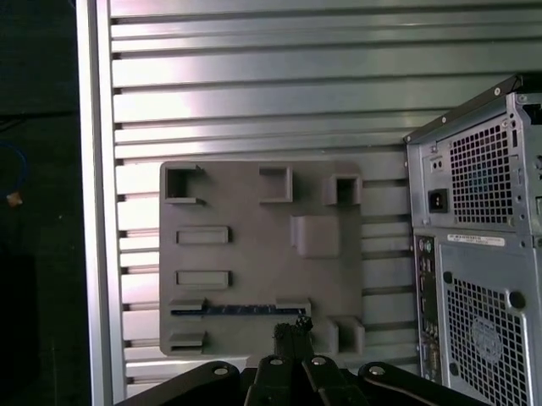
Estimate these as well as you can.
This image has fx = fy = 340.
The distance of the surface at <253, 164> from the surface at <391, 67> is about 19.2 cm.
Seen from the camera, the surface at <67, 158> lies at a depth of 114.6 cm.
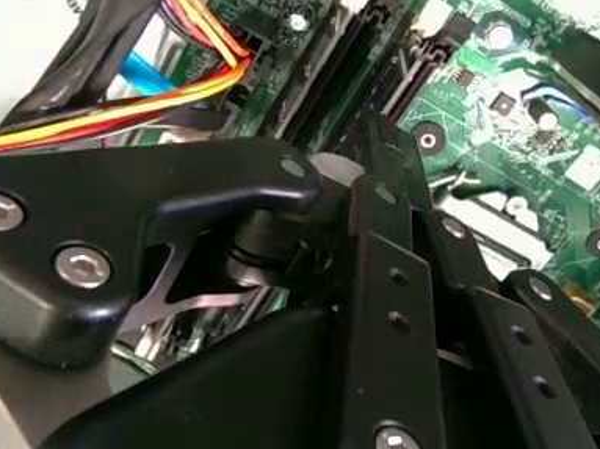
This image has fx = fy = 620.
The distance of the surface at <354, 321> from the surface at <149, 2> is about 7.7 cm.
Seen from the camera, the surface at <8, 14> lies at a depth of 20.6 cm.
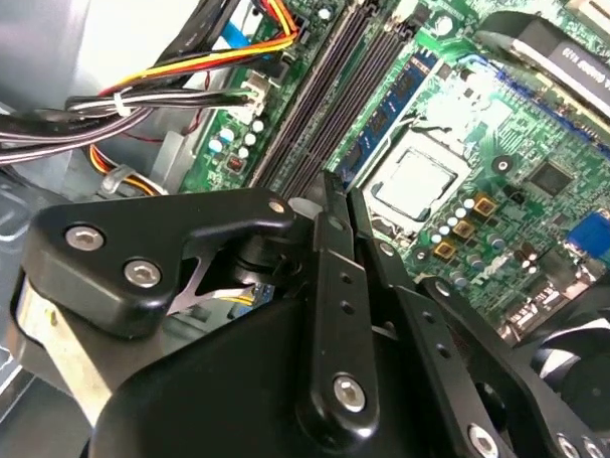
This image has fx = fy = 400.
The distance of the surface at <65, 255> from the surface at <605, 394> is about 22.0 cm.
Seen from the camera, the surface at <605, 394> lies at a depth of 17.8 cm.
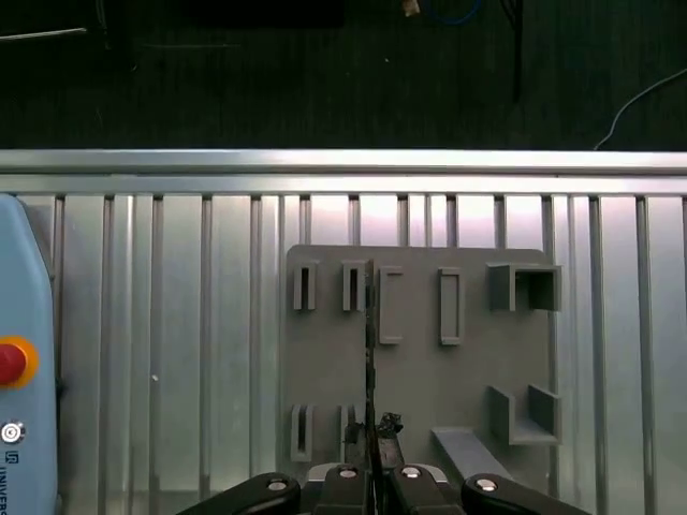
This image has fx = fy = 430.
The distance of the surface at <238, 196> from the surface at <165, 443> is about 20.4 cm.
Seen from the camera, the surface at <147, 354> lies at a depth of 33.5 cm.
